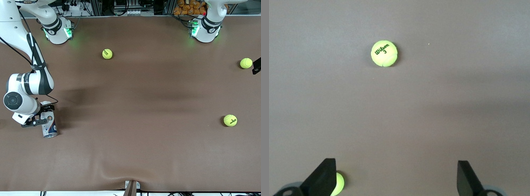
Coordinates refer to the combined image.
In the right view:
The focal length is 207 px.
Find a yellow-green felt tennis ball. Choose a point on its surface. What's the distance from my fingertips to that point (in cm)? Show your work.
Where the fingertips would meet: pixel (396, 172), depth ≈ 16.4 cm
Yellow-green felt tennis ball: pixel (384, 53), depth ≈ 51.5 cm
Ahead = object depth - fingertip depth = 51.5 - 16.4 = 35.1 cm
Right of the fingertips ≈ -5.3 cm
Down from the fingertips ≈ -16.3 cm
Distance = sqrt(ahead^2 + right^2 + down^2) = sqrt(35.1^2 + (-5.3)^2 + (-16.3)^2) = 39.1 cm
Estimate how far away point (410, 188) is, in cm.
65.0
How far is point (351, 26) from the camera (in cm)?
56.5
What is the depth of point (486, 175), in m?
0.64
